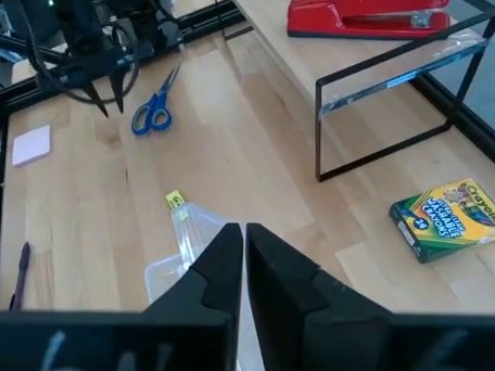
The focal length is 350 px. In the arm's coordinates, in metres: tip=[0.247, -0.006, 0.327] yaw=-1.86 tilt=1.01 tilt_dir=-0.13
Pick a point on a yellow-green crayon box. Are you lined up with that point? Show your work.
Yellow-green crayon box: pixel (451, 219)
Going straight down, the gripper lands: below the image
Gap right in the image ≈ 0.204 m
Gap up in the image ≈ 0.153 m
Image right, in the arm's axes = (cos(yaw), sin(yaw)) = (cos(-1.86), sin(-1.86)) = (-0.285, -0.958)
Image up, in the arm's axes = (-sin(yaw), cos(yaw)) = (0.958, -0.285)
Move = gap right × image right + gap up × image up = 0.204 × (-0.285, -0.958) + 0.153 × (0.958, -0.285) = (0.088, -0.239) m
Goal = tip + move = (0.247, -0.006) + (0.088, -0.239) = (0.335, -0.245) m
Distance to move = √(0.088² + (-0.239)²) = 0.255 m
Lined up (within 0.02 m)? 0.255 ≥ 0.02, so no
